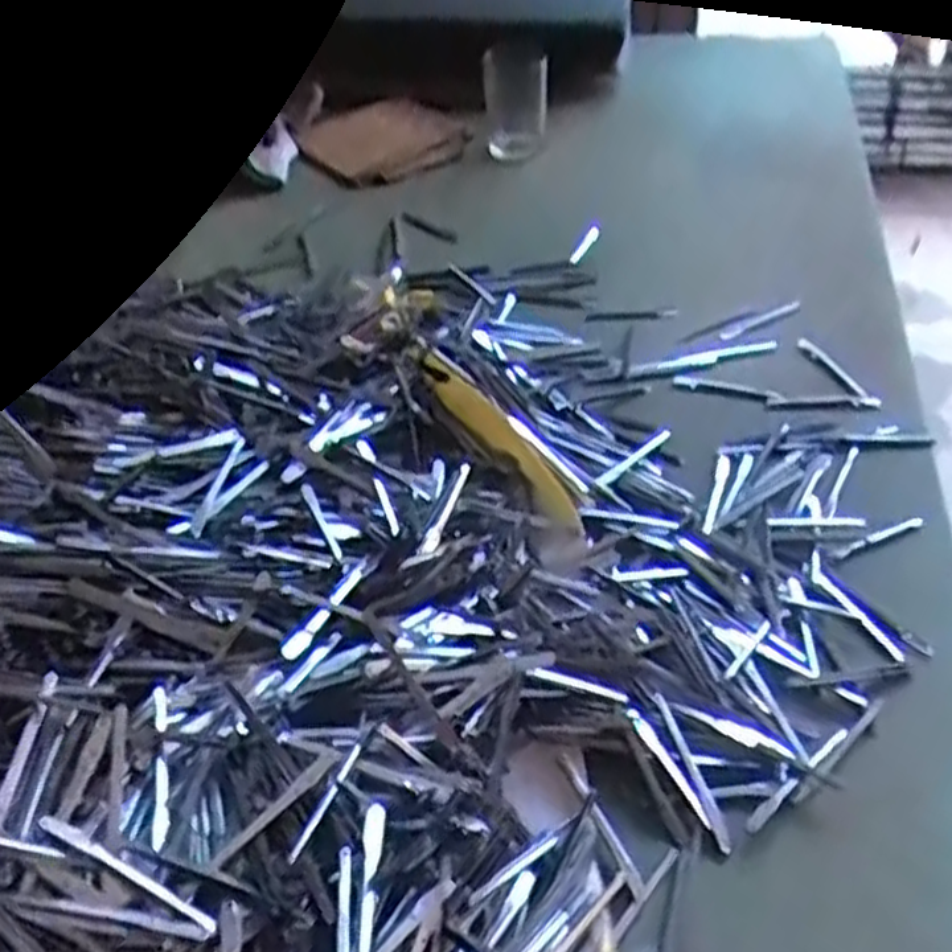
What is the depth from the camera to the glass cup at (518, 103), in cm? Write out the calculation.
Edge pixels: (513, 44), (513, 162)
True size across the line of sight ≈ 10.8 cm
Size in pixels = 162 - 44 = 118 px
Focal length ≈ 960 px
Depth = focal length × true size / size in pixels = 960 × 10.8 / 118 = 87.9 cm
